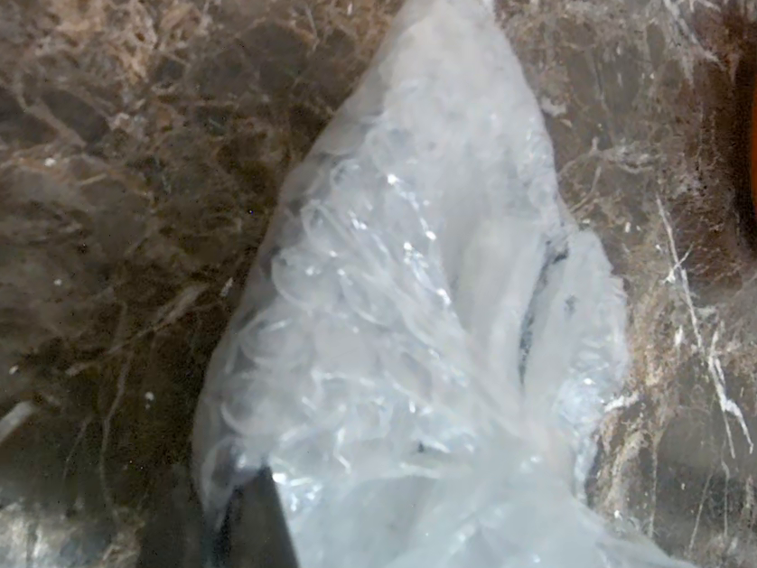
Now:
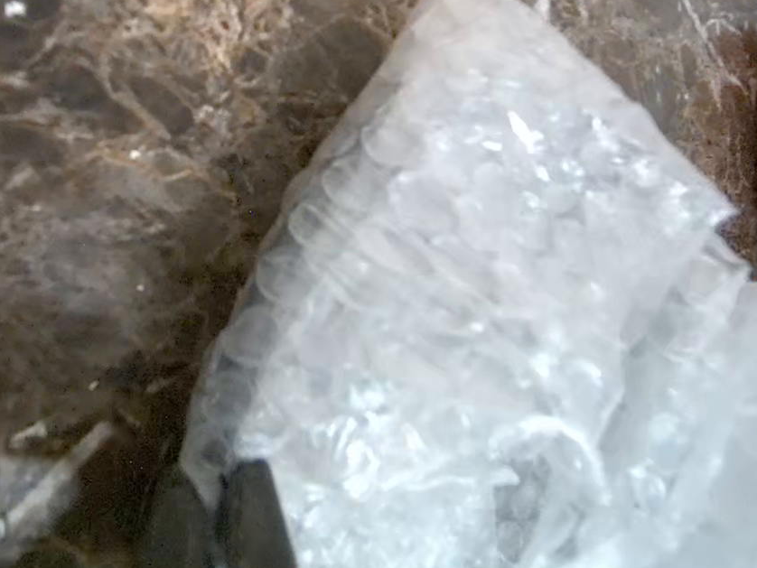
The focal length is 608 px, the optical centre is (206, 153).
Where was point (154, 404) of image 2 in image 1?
[74, 385]
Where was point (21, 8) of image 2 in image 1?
out of view
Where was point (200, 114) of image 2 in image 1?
[115, 121]
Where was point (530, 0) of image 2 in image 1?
out of view
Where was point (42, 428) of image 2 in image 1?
out of view
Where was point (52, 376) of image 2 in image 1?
out of view
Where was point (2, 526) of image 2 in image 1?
out of view
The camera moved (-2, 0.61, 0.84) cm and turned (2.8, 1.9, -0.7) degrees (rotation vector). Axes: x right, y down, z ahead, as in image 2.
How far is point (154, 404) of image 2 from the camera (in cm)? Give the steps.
Match in image 1: (74, 385)
Lens distortion: small, but non-square pixels can throw off triangulation
Depth by eye ~ 10.1 cm
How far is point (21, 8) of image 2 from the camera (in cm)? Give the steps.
Match in image 1: out of view, so can't triangulate
Depth by eye ~ 8.9 cm
